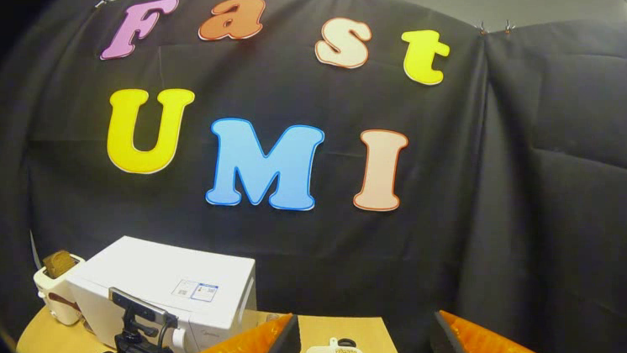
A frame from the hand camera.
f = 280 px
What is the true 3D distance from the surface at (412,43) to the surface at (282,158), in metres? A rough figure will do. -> 0.68
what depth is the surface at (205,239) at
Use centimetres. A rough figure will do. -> 77
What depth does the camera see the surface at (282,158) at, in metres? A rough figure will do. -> 0.79
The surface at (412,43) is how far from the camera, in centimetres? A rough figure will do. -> 86
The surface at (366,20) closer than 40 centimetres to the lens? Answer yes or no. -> no
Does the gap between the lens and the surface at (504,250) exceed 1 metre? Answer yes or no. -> no
